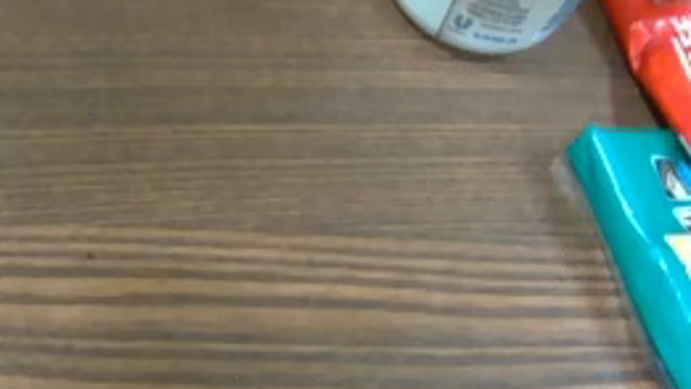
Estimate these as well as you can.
pixel (x=652, y=62) vs pixel (x=86, y=27) nearer	Pixel (x=86, y=27)
pixel (x=22, y=371) camera range	21.2 cm
lens-to-pixel (x=467, y=157) distance	28.9 cm
range to pixel (x=263, y=70)	28.2 cm
